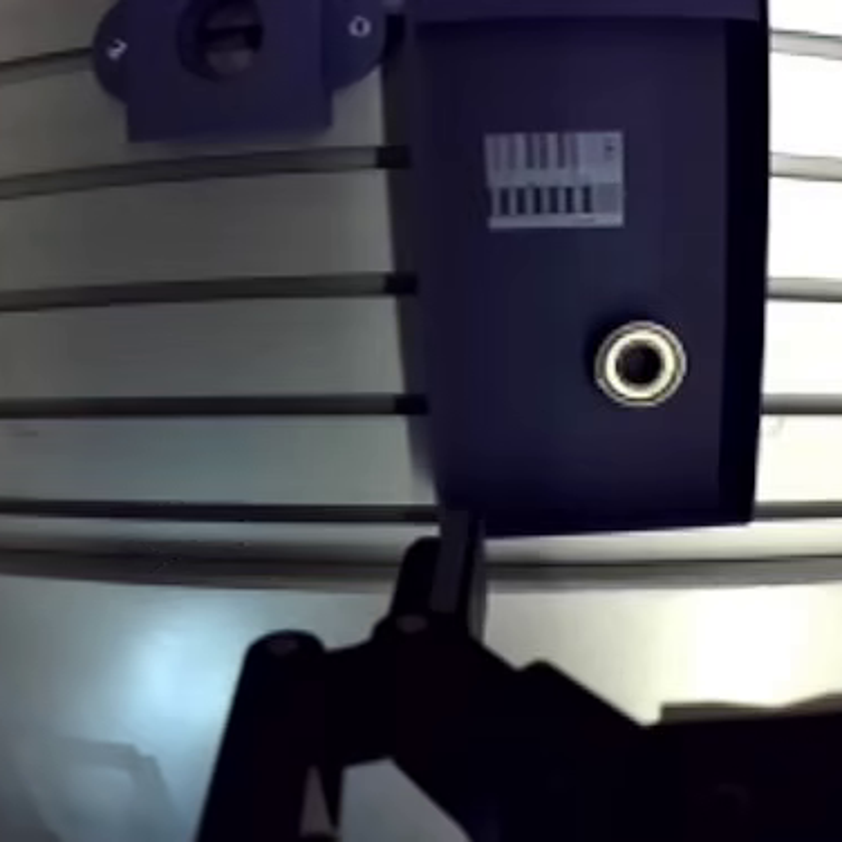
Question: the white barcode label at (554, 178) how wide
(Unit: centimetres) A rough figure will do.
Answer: 4 cm.

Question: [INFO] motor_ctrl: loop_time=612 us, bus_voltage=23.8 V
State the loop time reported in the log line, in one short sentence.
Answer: The loop time is 612 us.

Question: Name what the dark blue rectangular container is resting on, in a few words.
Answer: A slotted metal surface

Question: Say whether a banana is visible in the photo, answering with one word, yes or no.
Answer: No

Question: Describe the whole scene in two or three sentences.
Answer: A dark blue rectangular tray with a black-and-white patterned label and a metal ring in it rests on a pale, slotted metal surface. A dark blue part with a round opening and white markings is at the upper left. A black gripper reaches in from the bottom of the view.

